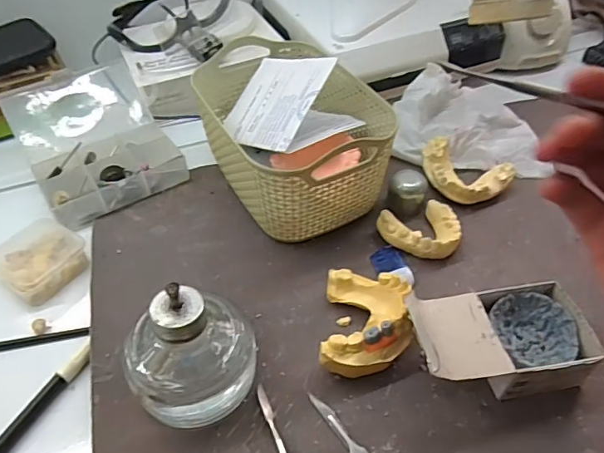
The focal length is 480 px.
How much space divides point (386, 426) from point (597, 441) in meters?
0.12

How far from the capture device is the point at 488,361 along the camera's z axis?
27.2 centimetres

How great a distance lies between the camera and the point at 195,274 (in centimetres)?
35.6

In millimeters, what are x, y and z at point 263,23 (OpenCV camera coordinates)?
(-43, -227, 539)

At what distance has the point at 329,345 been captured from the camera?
28.8cm

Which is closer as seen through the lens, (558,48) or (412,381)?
(412,381)

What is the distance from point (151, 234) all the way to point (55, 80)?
0.18 metres

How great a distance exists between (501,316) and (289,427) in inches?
5.86

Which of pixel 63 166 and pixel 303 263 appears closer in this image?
pixel 303 263

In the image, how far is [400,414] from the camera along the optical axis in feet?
0.94

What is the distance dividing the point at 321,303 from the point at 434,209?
12.3 cm

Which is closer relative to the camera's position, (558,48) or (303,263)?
(303,263)

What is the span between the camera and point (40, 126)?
0.42 metres

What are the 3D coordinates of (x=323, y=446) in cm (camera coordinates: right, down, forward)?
(1.2, 12.5, 27.4)

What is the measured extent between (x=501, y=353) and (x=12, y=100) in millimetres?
432

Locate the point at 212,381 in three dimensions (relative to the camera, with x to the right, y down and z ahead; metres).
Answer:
(-0.049, 0.085, 0.261)

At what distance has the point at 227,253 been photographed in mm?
372

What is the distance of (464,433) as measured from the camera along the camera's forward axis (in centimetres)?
28.2

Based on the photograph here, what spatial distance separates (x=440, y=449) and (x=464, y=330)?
0.07 meters

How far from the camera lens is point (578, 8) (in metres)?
0.59

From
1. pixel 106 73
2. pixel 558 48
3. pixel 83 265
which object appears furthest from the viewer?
pixel 558 48

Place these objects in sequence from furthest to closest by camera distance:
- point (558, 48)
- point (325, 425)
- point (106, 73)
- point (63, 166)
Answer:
point (558, 48), point (106, 73), point (63, 166), point (325, 425)

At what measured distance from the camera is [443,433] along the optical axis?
281 millimetres
